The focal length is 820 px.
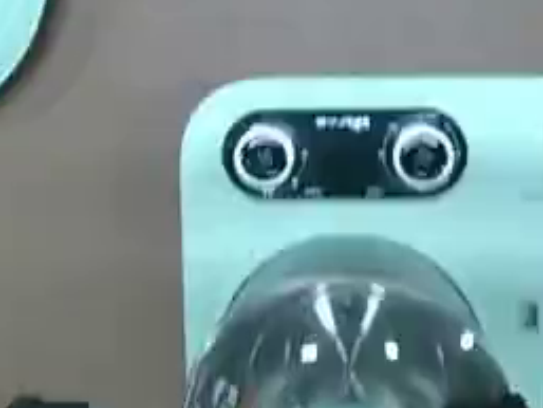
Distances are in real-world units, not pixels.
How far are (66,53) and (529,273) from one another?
309mm

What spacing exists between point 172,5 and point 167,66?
38 millimetres

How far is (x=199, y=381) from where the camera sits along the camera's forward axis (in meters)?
0.384

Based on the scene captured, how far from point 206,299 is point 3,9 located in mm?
217

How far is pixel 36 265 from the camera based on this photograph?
0.538 metres

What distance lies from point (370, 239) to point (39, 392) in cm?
25.2

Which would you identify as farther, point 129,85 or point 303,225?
point 129,85

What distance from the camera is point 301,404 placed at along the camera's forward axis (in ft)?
1.203

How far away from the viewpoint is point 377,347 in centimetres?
36.5

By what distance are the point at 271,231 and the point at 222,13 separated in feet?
0.461

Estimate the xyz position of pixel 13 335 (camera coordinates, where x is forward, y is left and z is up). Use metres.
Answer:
(0.548, 0.167, -0.085)

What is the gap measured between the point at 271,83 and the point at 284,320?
0.464 ft

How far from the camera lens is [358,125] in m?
0.446

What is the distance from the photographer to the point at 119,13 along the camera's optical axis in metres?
0.506

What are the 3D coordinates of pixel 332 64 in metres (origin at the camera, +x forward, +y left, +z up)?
(0.498, -0.038, 0.086)

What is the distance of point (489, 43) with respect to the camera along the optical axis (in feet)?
1.594

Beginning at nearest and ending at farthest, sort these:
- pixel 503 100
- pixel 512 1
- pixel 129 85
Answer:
1. pixel 503 100
2. pixel 512 1
3. pixel 129 85

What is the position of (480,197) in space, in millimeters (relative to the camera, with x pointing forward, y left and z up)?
(445, -115, 4)

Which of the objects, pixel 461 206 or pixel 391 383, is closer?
pixel 391 383

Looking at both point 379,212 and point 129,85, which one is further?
point 129,85

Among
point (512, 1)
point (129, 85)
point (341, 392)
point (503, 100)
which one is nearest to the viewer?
point (341, 392)

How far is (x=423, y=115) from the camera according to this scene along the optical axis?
43.9cm

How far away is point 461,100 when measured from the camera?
17.25 inches
